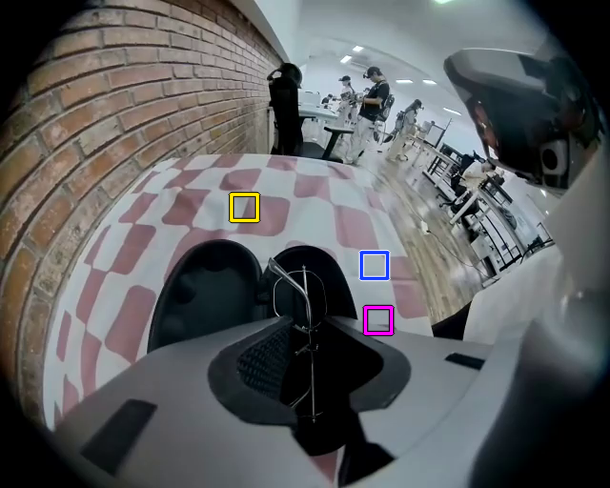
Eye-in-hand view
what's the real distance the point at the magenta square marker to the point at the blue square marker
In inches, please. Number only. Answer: 2.7
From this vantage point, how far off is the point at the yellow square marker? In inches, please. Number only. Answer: 7.8
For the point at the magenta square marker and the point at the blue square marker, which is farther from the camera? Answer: point at the blue square marker
